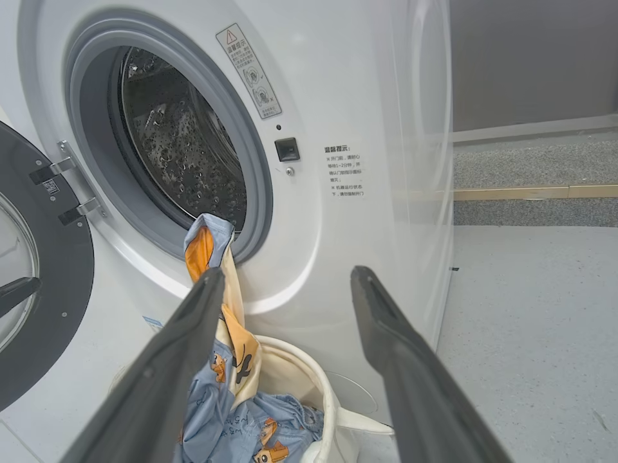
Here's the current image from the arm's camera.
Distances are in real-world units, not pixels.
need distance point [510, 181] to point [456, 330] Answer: 0.45 m
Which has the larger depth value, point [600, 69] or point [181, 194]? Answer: Point [600, 69]
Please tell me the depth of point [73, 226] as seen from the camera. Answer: 0.49 m
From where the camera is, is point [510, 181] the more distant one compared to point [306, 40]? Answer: Yes
